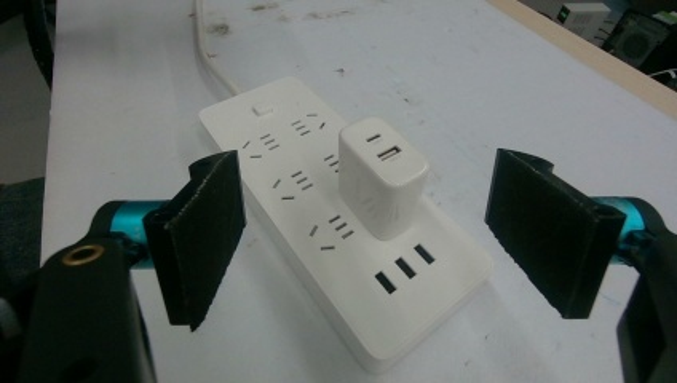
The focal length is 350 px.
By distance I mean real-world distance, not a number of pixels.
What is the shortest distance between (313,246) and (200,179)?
0.109 m

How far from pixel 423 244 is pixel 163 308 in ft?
0.500

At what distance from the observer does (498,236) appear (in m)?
0.116

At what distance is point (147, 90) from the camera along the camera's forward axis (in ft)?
1.062

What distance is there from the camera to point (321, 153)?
23.5 centimetres

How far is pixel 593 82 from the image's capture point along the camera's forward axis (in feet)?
1.128

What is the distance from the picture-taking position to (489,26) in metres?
0.412

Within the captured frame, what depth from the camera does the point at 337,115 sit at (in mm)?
259

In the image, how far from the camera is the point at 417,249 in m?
0.190

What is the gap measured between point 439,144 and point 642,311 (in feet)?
0.749

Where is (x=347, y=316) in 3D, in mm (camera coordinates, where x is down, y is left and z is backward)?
(61, -4, -168)

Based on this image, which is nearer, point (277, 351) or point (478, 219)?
point (277, 351)

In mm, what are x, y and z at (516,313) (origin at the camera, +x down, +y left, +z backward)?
(71, -103, -199)

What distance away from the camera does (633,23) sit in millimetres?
1158

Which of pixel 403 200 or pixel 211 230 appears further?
pixel 403 200

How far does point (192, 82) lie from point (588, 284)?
34.6cm

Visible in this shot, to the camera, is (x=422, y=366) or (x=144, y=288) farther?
(x=144, y=288)
